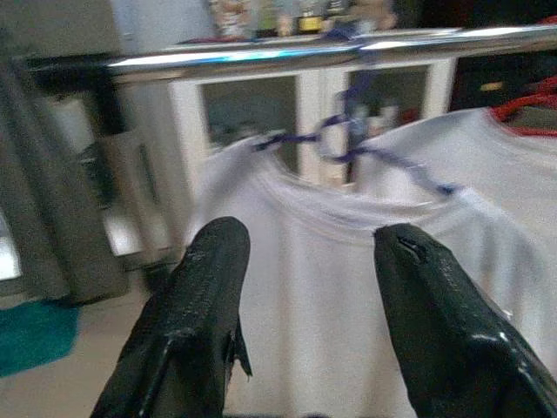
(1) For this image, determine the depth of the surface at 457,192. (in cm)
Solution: roughly 30.4 centimetres
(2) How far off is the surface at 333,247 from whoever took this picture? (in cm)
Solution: roughly 37.9 centimetres
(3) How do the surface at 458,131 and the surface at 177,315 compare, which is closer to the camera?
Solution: the surface at 177,315
